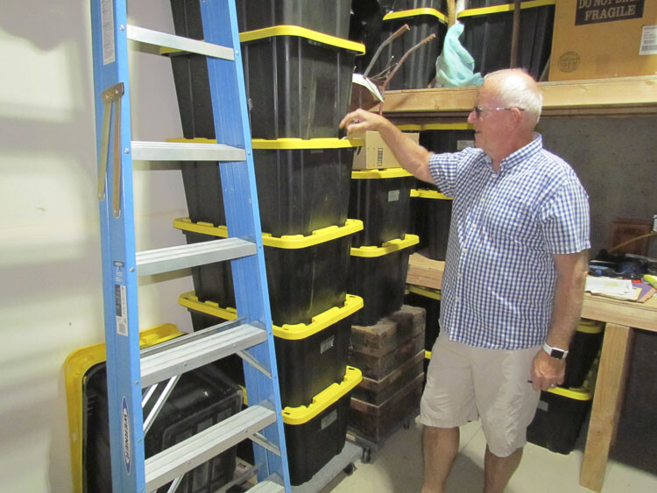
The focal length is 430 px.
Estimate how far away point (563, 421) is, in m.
1.99
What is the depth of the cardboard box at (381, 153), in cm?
182.0
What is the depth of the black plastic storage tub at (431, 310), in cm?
233.0
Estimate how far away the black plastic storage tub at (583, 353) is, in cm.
191.4
